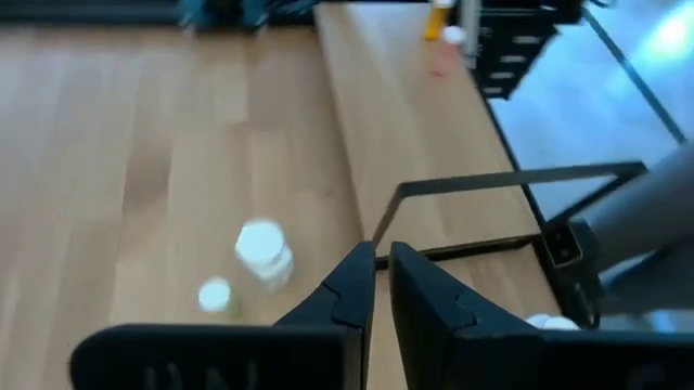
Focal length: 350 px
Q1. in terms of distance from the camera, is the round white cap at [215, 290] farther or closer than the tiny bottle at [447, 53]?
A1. closer

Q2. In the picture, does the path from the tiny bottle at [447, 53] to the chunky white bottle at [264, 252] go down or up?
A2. down

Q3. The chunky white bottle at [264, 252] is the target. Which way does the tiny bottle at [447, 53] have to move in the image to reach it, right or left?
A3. left

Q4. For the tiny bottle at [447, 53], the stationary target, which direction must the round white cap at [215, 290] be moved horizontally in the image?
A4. right

